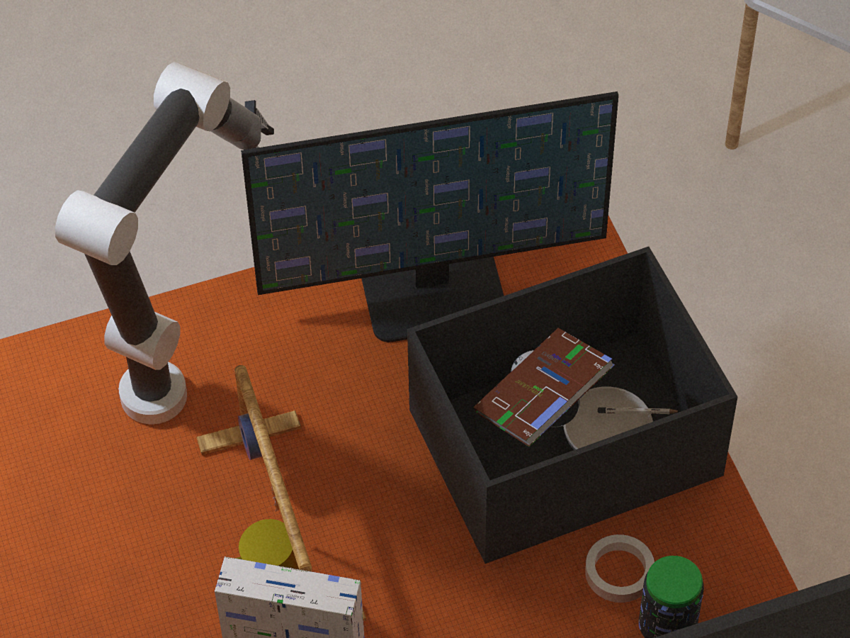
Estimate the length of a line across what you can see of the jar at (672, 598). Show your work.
Actual size ≈ 8.4 cm
Endpoints: (642, 594), (701, 602)
Size in the image = √((701 - 642)² + (602 - 594)²) = 60 px
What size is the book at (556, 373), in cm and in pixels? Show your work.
Actual size ≈ 18.4 cm
Endpoints: (500, 427), (587, 344)
Size in the image = √((587 - 500)² + (427 - 344)²) = 120 px
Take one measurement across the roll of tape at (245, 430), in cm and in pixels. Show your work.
Actual size ≈ 6.7 cm
Endpoints: (241, 415), (255, 458)
Size in the image = √((255 - 241)² + (458 - 415)²) = 45 px
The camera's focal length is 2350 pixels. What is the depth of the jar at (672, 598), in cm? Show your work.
Depth = focal length · actual size / size in the image = 2350 · 8.4 / 60 = 329.0 cm
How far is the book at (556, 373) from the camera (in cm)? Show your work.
Depth = focal length · actual size / size in the image = 2350 · 18.4 / 120 = 360.3 cm
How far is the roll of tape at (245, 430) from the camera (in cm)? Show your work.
Depth = focal length · actual size / size in the image = 2350 · 6.7 / 45 = 349.9 cm
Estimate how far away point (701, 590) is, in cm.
335.9
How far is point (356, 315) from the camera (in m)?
3.793
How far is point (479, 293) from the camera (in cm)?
380.4
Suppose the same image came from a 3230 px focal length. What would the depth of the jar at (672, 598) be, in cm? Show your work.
Depth = focal length · actual size / size in the image = 3230 · 8.4 / 60 = 452.2 cm
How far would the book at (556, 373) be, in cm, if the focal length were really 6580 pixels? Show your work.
Depth = focal length · actual size / size in the image = 6580 · 18.4 / 120 = 1008.9 cm
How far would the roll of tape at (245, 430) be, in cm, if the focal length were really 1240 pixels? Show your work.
Depth = focal length · actual size / size in the image = 1240 · 6.7 / 45 = 184.6 cm
